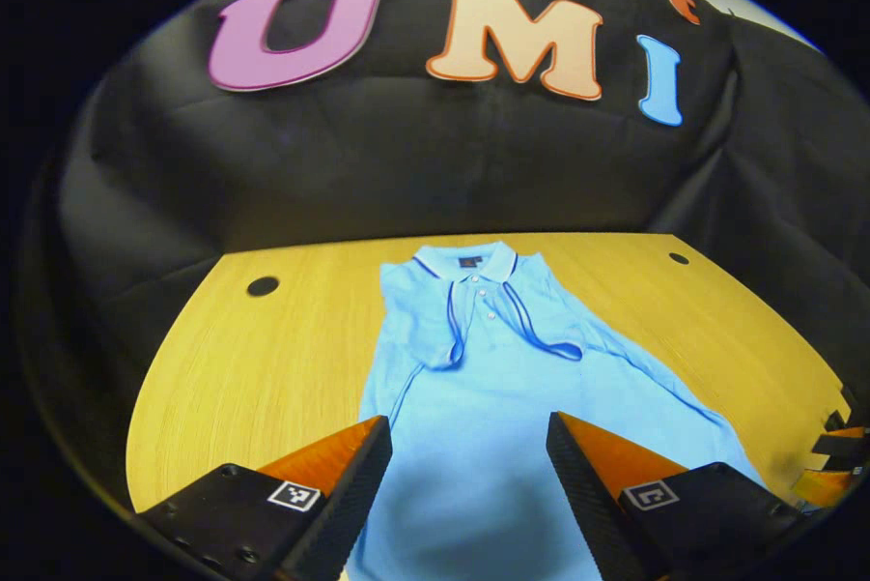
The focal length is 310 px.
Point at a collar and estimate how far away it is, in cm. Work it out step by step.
Location: (439, 258)
Edge pixels: (417, 261), (516, 261)
Apparent size = 516 - 417 = 99 px
Physical size ≈ 14.3 cm
Distance = focal length × physical size / apparent size = 310 × 14.3 / 99 = 44.8 cm
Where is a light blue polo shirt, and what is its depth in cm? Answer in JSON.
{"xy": [499, 355], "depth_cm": 30.5}
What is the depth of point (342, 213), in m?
0.46
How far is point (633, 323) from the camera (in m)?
0.38
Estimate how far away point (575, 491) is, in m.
0.09
